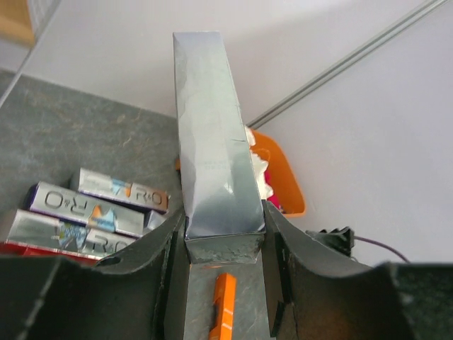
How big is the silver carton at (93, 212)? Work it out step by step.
Real size ≈ 19.0 cm
Opposite edges: (28, 194), (143, 227)
Apparent size = √((143 − 28)² + (227 − 194)²) = 120 px
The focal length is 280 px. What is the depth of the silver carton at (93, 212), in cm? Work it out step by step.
Distance = focal length × real size / apparent size = 280 × 19.0 / 120 = 44.3 cm
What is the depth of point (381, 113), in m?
0.840
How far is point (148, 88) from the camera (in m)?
0.696
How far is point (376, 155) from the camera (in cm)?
83.9
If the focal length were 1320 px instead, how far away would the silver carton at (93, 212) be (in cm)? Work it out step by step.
Distance = focal length × real size / apparent size = 1320 × 19.0 / 120 = 209.0 cm
